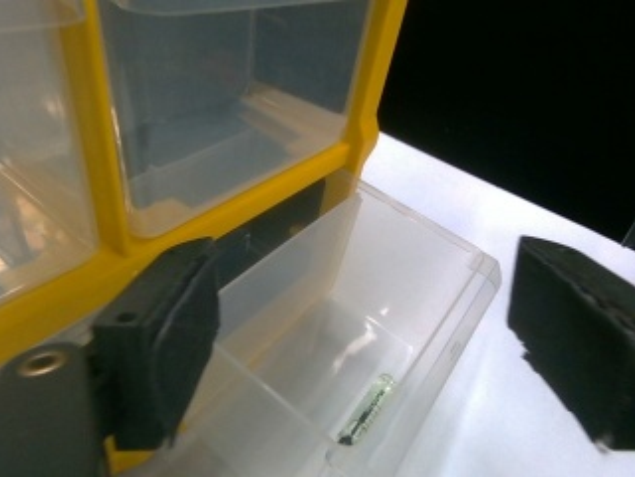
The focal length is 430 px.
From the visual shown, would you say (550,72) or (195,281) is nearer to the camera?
(195,281)

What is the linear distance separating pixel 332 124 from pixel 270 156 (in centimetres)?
4.3

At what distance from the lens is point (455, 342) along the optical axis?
15.5 centimetres

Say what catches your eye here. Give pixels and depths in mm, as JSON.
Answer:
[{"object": "drawer", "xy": [348, 336], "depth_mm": 271}]

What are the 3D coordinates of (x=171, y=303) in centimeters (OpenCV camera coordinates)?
(-2.4, 1.1, 7.2)

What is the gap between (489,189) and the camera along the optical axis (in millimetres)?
438

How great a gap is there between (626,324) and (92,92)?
0.378ft

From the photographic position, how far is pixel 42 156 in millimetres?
103

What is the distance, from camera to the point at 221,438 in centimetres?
17.9

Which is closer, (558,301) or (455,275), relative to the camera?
(558,301)

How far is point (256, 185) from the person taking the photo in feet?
0.565

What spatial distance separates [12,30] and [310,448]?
12.5cm

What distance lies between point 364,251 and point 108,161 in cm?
15.3

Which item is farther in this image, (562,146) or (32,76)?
(562,146)

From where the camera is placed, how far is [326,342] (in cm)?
26.5

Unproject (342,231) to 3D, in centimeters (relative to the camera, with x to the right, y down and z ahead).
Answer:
(1.3, -0.4, 22.4)

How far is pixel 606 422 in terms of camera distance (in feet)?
0.233

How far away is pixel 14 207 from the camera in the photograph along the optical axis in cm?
10.4
